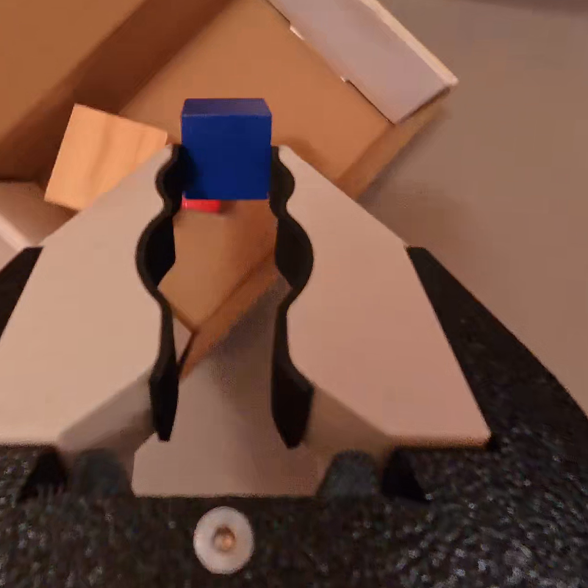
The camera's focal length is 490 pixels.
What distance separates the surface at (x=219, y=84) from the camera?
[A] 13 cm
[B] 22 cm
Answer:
[B]
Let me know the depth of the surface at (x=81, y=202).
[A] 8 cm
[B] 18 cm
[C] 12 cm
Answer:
[B]
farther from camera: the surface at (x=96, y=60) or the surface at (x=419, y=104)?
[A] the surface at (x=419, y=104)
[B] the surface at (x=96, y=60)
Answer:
[A]
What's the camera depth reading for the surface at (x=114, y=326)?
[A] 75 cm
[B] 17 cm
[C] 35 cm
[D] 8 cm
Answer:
[D]
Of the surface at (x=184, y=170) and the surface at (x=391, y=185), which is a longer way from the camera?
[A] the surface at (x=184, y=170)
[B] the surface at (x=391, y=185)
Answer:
[B]
